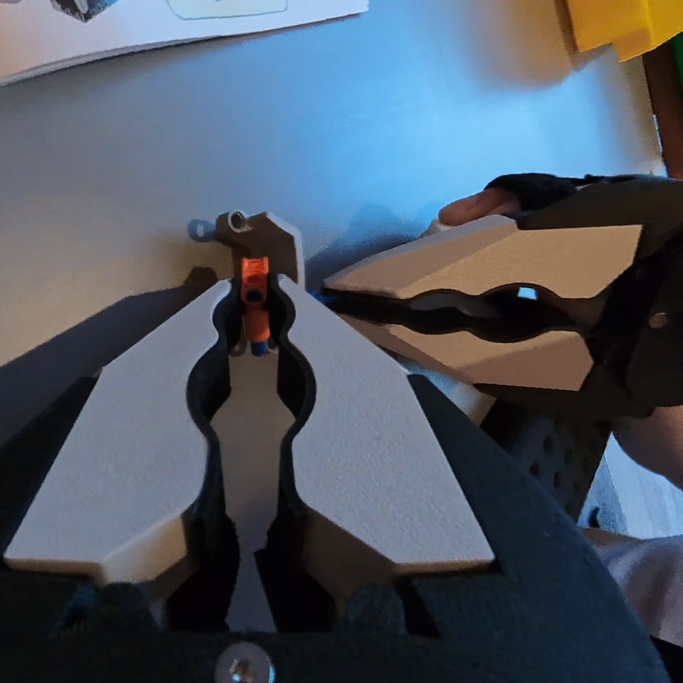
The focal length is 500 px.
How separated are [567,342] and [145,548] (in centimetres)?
17.0

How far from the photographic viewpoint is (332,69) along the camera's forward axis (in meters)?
0.214

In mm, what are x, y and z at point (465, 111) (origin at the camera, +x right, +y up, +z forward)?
(67, 134, 303)

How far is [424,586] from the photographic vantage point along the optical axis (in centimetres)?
6.5

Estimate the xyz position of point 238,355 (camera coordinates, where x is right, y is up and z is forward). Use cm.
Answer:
(-3.7, -0.5, 16.9)

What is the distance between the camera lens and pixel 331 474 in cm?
7.7

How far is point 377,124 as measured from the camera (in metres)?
0.237

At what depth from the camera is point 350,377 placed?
97 mm

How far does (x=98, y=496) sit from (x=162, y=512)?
0.010 m

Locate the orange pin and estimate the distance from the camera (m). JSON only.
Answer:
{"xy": [255, 298], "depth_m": 0.138}

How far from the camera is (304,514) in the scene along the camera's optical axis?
0.233 feet

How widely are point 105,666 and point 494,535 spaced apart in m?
0.050

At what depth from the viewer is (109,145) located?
135mm

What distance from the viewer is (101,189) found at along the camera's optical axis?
133 millimetres
